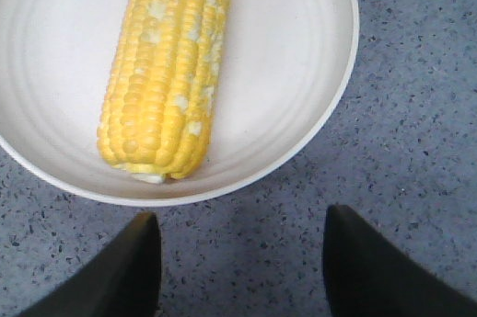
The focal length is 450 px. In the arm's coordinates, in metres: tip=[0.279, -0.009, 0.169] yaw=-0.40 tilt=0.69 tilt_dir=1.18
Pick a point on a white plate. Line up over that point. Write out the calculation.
White plate: pixel (326, 107)
Where the gripper would land: (237, 250)
Gap right in the picture ≈ 0.040 m
Gap up in the picture ≈ 0.062 m
Picture right, in the arm's axes = (cos(yaw), sin(yaw)) = (cos(-0.40), sin(-0.40)) = (0.921, -0.389)
Picture up, in the arm's axes = (-sin(yaw), cos(yaw)) = (0.389, 0.921)
Move = gap right × picture right + gap up × picture up = 0.040 × (0.921, -0.389) + 0.062 × (0.389, 0.921) = (0.061, 0.042) m
Goal = tip + move = (0.279, -0.009) + (0.061, 0.042) = (0.340, 0.033) m
Length of the move = √(0.061² + 0.042²) = 0.074 m
Lined up to begin with (within 0.02 m)? 0.074 ≥ 0.02, so no
